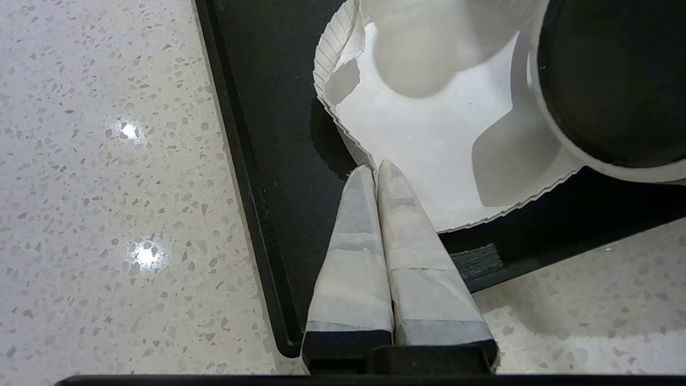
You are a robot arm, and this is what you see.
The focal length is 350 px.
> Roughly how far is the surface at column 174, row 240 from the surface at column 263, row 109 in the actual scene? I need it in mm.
60 mm.
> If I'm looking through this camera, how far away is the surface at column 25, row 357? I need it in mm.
120 mm.
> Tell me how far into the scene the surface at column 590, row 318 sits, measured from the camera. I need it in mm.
108 mm.
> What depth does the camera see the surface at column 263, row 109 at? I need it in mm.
139 mm.
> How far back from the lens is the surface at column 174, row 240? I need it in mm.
128 mm.
